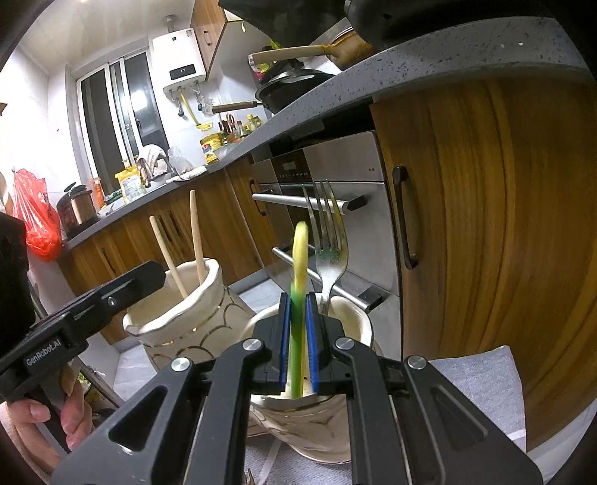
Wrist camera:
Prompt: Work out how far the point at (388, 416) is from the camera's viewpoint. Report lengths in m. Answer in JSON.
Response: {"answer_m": 0.044}

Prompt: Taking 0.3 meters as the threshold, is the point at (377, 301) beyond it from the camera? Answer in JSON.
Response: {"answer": true}

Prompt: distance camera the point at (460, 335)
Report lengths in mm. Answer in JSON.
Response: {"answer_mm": 268}

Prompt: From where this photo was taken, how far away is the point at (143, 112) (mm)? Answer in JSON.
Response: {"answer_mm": 1354}

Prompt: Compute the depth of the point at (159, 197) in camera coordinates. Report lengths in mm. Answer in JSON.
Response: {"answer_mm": 1034}

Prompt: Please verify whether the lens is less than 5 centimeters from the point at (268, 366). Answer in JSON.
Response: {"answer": false}

